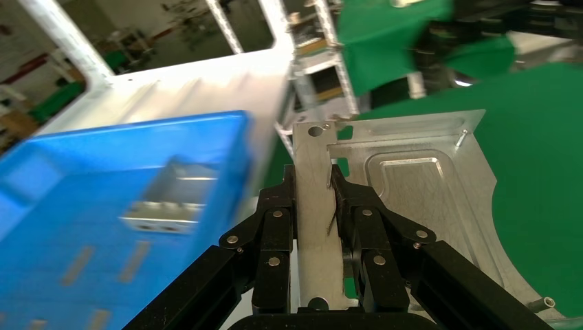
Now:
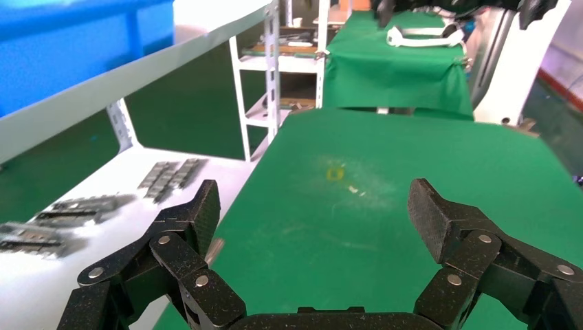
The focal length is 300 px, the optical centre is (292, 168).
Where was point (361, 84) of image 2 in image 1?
[383, 60]
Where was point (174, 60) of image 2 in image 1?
[259, 164]
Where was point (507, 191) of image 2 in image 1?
out of view
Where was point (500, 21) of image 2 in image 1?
out of view
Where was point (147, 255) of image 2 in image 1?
on the gripper
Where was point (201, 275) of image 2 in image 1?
on the gripper
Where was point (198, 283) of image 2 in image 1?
on the gripper
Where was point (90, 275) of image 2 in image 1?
on the gripper
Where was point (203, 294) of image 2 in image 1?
on the gripper
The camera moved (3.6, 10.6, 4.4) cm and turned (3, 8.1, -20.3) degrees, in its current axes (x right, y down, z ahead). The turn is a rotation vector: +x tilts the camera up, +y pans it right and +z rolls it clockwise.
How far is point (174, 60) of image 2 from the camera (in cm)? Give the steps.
Match in image 1: (259, 164)
Lens distortion: small
Corrected for the turn = (259, 164) rotated by (-3, -8.1, 20.3) degrees = (217, 160)
Disparity in y = 160 - 60 = 100 px
Pixels from centre = 160 - 168 = -8 px
Depth = (focal length × move down - pixels from centre × move ahead) / disparity = (300 × 10.6 - (-8) × 4.4) / 100 = (3180 - (-35.2)) / 100 = 3215.2 / 100 = 32.2 cm
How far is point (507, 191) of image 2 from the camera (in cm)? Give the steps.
Match in image 1: out of view, so can't triangulate
Depth by eye ≈ 53.6 cm
